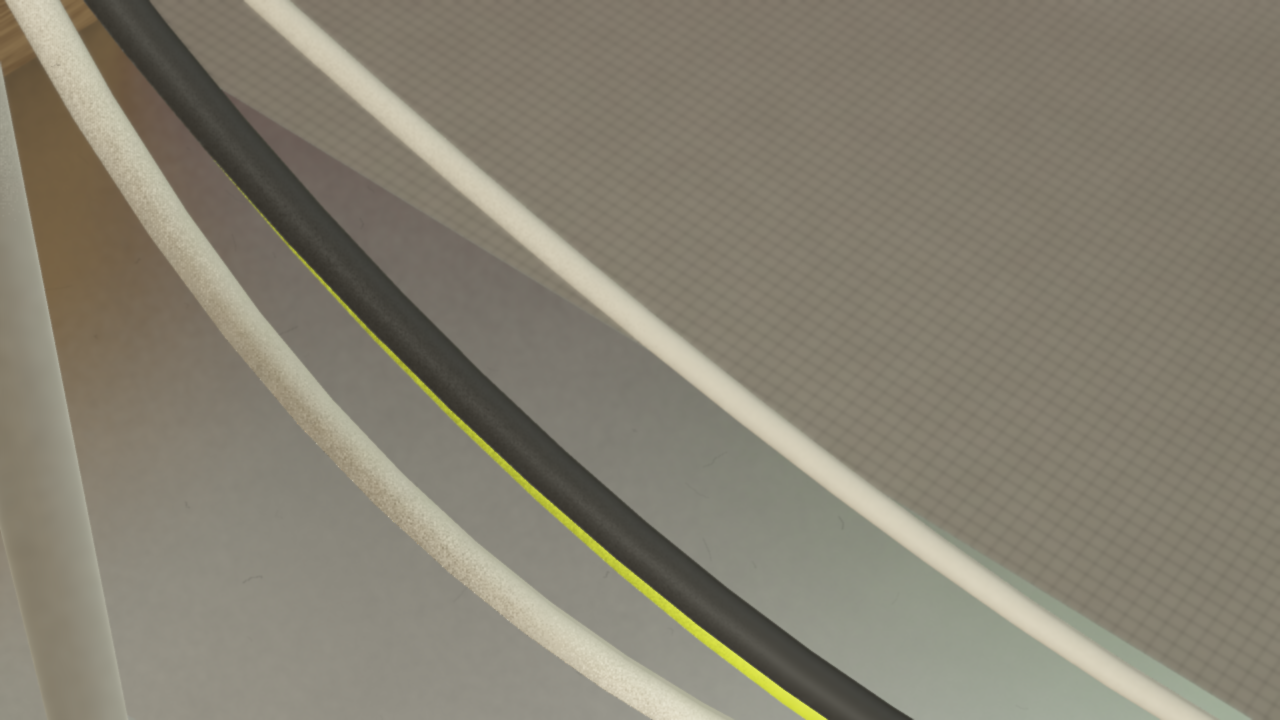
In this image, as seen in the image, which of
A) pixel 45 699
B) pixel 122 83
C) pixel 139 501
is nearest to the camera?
pixel 45 699

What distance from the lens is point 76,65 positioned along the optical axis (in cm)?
33.1

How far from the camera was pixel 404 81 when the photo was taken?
2.034 metres

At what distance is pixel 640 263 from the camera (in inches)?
74.23

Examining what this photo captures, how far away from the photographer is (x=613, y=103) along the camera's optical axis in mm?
2036

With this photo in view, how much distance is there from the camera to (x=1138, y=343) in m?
1.864

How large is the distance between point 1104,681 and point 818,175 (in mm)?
1694

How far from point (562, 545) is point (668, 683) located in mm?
295

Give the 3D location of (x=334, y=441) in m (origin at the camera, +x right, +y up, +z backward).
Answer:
(-0.054, -0.014, -0.364)

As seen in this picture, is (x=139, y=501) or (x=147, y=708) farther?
(x=139, y=501)

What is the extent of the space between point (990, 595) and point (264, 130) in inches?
21.09

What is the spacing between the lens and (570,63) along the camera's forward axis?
2.073m

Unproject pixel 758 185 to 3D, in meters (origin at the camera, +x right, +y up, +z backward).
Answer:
(0.114, 0.167, -1.970)

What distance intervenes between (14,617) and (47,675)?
17.2 centimetres

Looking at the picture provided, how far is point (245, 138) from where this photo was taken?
0.324 m

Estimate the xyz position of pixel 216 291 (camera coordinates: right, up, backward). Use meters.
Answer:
(-0.073, 0.012, -0.352)

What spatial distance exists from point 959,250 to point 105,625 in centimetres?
153.1

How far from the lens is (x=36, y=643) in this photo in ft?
1.515

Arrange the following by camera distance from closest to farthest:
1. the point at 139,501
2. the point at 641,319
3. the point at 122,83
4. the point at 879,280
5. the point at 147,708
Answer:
the point at 641,319 → the point at 147,708 → the point at 139,501 → the point at 122,83 → the point at 879,280

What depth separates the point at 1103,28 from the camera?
2.180 meters

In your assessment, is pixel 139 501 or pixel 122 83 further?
pixel 122 83

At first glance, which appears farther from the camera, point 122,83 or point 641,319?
point 122,83

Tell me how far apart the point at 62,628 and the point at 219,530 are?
206mm
